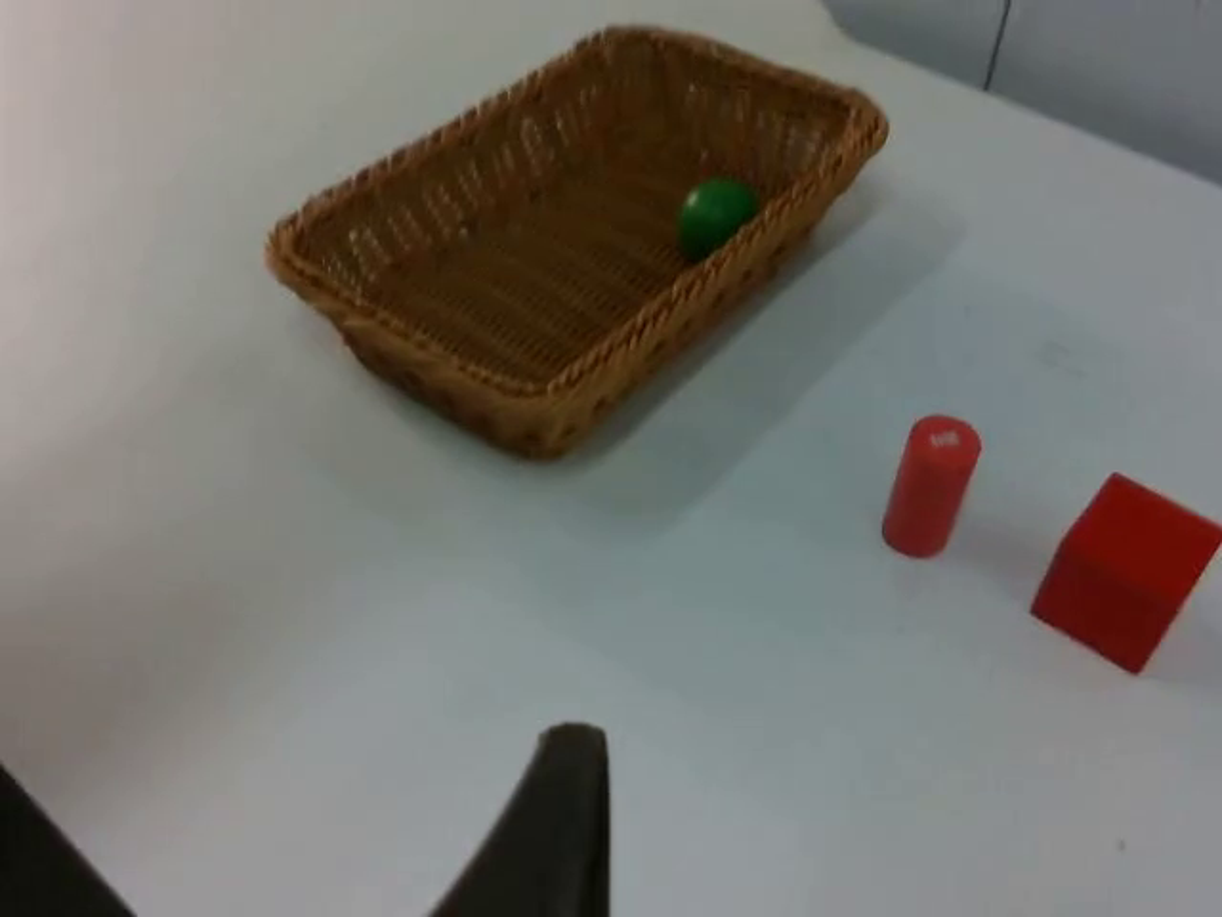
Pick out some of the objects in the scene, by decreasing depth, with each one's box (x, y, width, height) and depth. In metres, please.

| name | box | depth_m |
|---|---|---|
| brown wicker basket | [267, 27, 621, 431] | 0.628 |
| green ball | [678, 178, 80, 84] | 0.594 |
| red cylinder | [882, 415, 99, 143] | 0.467 |
| red cube | [1033, 474, 189, 200] | 0.444 |

